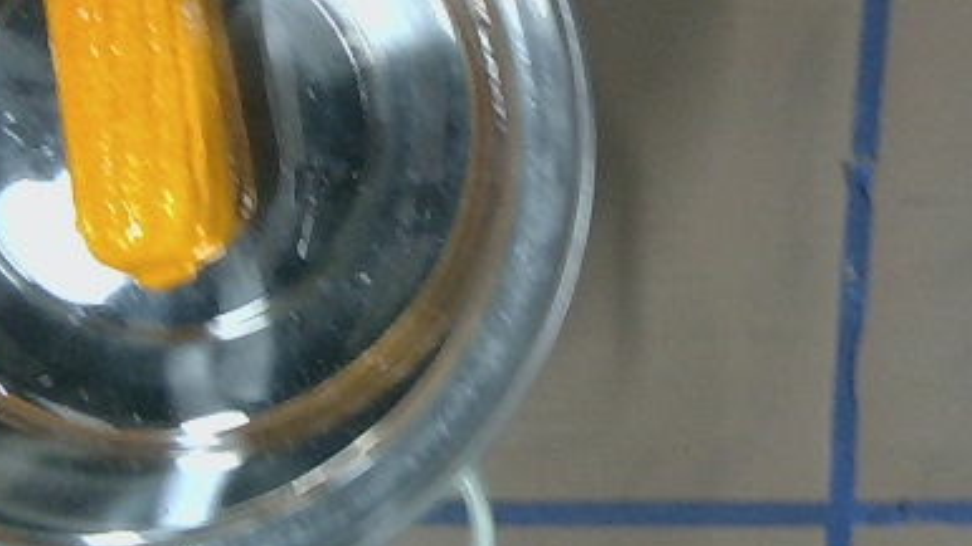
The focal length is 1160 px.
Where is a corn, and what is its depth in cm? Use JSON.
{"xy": [157, 159], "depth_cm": 31.3}
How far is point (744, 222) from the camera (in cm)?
41.6
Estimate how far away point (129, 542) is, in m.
0.288
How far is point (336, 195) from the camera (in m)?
0.373
